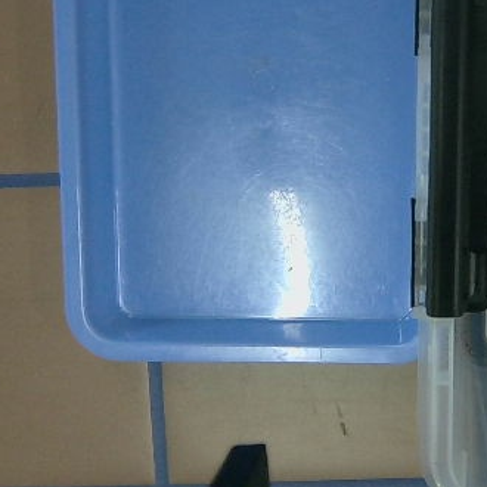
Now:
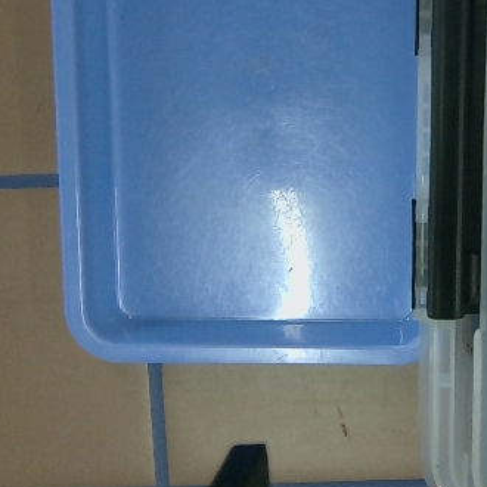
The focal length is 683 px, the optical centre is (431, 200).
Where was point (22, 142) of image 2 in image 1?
[24, 141]
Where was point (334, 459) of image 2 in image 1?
[333, 458]
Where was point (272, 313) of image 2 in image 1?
[271, 312]
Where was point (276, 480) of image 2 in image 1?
[276, 479]
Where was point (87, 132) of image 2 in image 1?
[88, 131]
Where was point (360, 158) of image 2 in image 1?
[360, 158]
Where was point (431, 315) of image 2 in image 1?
[430, 313]
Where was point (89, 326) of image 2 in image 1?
[89, 325]
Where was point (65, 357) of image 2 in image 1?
[66, 356]
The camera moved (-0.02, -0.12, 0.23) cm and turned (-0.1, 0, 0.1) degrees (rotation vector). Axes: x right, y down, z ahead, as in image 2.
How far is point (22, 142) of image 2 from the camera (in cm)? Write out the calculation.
Same point in image 1: (24, 141)
Lens distortion: small
Without the rotation = (24, 141) rotated by (0.1, 0, -0.1) degrees = (24, 141)
Disparity in x = 24 − 22 = 2 px, too small to triangulate
Depth ≈ 48.6 cm
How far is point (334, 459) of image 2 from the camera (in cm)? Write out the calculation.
Same point in image 1: (333, 458)
Lens distortion: small
Without the rotation = (333, 458) rotated by (0.1, 0, -0.1) degrees = (334, 457)
Disparity in y = 457 − 459 = -2 px, too small to triangulate
Depth ≈ 50.7 cm
